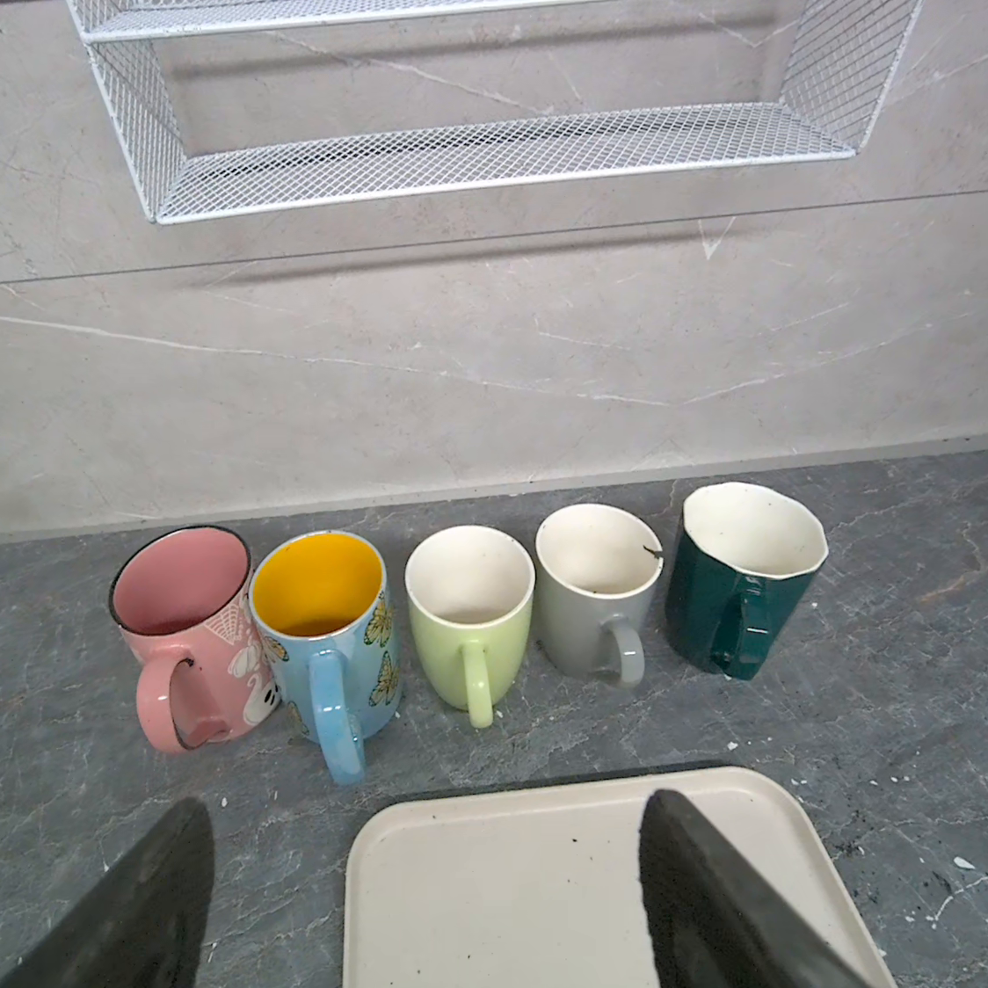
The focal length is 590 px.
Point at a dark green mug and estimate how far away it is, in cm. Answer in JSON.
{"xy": [752, 540], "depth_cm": 41.0}
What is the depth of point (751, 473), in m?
0.60
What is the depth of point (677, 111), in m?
0.41
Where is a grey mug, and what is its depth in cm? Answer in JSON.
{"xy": [599, 547], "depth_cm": 41.7}
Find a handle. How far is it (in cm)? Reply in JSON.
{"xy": [336, 727], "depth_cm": 31.6}
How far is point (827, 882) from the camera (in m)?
0.32
